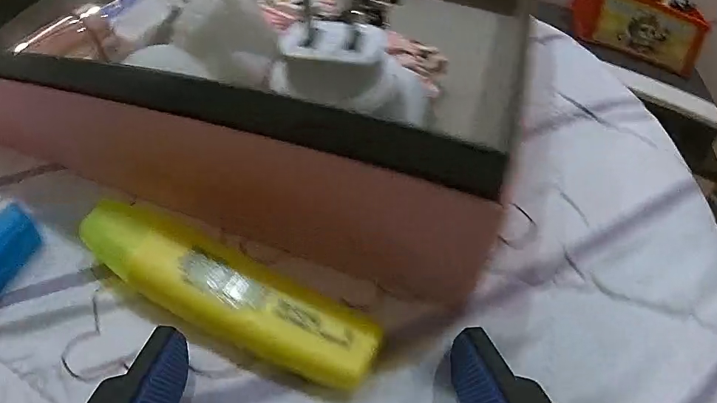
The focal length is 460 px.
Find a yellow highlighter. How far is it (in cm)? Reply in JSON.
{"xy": [208, 284], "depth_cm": 12.2}
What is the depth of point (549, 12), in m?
0.961
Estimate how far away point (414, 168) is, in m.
0.099
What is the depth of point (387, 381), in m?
0.115
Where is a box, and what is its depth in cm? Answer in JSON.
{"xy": [667, 37], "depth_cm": 75.4}
